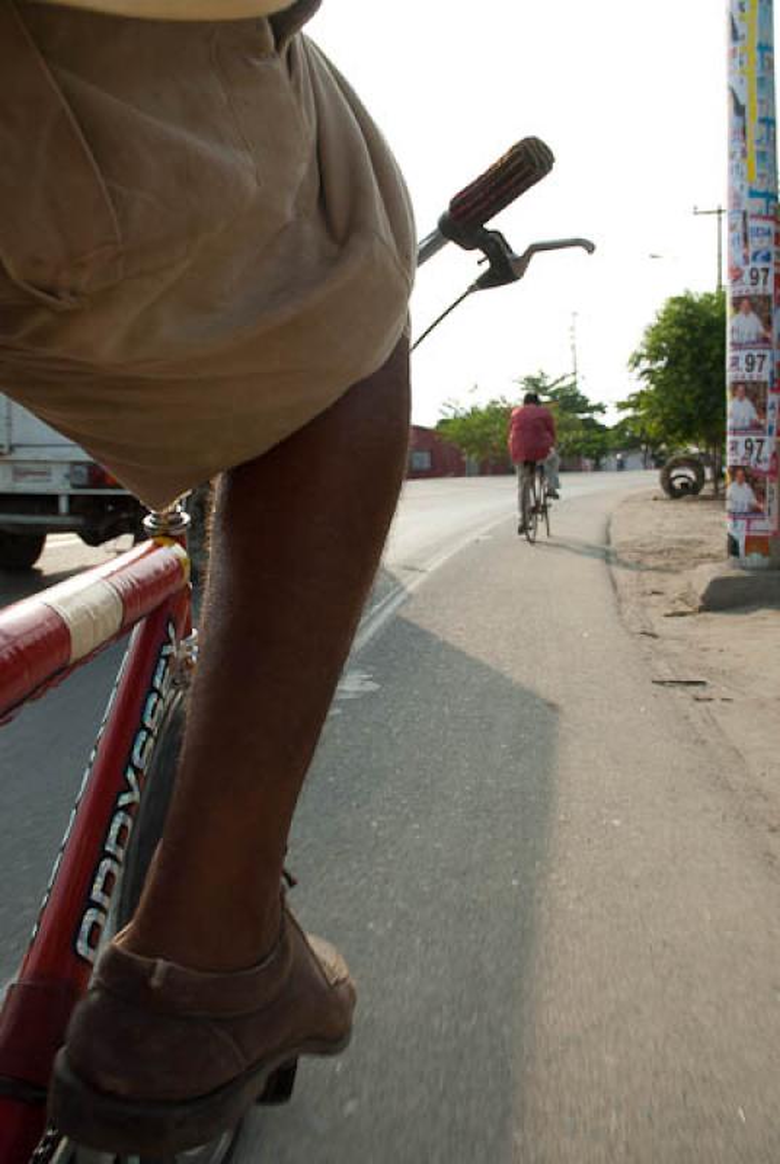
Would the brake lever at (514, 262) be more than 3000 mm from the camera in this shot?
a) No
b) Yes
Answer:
a
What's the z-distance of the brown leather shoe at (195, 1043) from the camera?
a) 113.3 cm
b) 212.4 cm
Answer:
a
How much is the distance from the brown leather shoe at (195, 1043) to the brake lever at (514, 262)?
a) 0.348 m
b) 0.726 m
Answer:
b
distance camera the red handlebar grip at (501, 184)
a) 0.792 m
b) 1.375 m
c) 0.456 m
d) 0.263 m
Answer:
b
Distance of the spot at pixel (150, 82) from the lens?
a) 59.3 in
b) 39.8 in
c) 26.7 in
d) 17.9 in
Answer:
b
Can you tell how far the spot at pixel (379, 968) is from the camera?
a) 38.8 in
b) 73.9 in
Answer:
b
